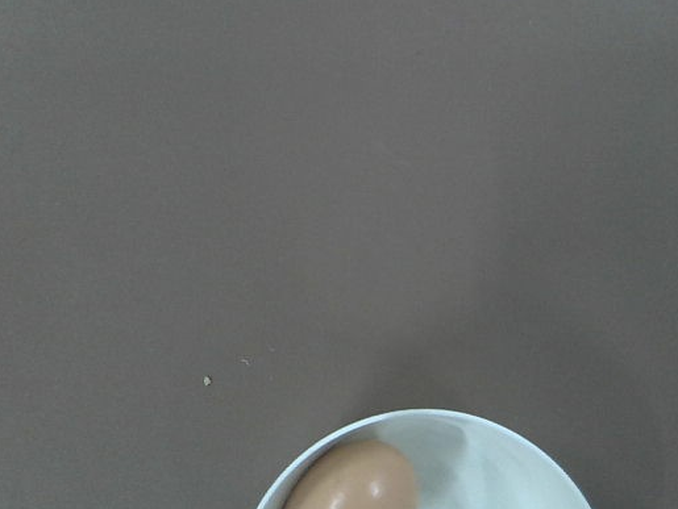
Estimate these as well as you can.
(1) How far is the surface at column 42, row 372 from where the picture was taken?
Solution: Approx. 25.1 centimeters
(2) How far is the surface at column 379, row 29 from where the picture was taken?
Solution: Approx. 25.1 centimeters
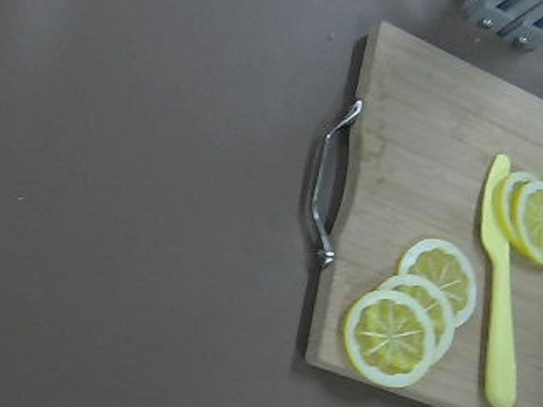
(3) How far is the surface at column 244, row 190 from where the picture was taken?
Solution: Approx. 47.5 centimeters
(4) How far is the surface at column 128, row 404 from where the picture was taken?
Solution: Approx. 40.6 centimeters
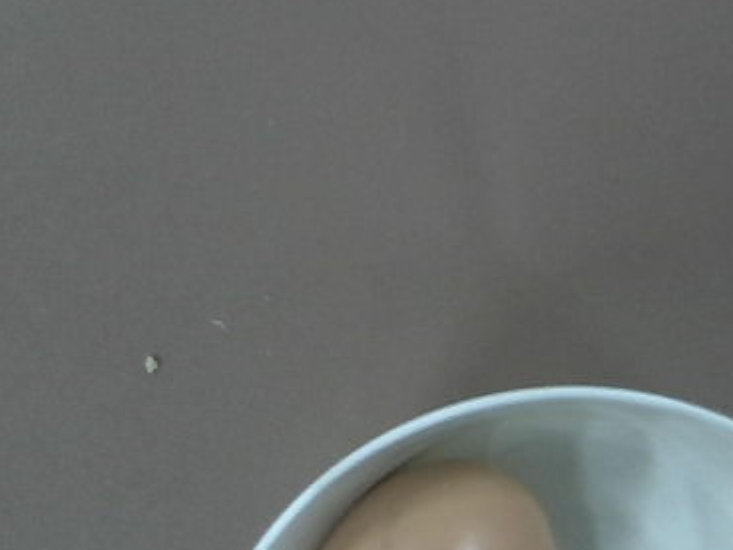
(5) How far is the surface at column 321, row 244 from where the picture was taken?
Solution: Approx. 19.3 centimeters
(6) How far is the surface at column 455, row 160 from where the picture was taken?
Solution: Approx. 18.8 centimeters
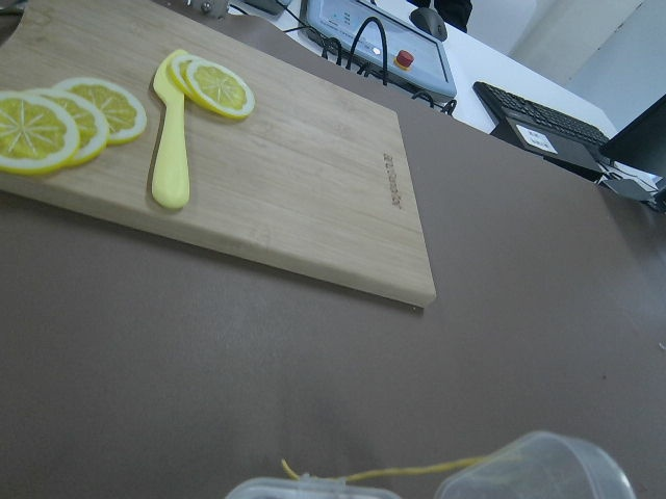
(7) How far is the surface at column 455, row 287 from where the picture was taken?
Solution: Approx. 41.3 centimeters
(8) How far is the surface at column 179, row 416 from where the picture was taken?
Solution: Approx. 24.2 centimeters
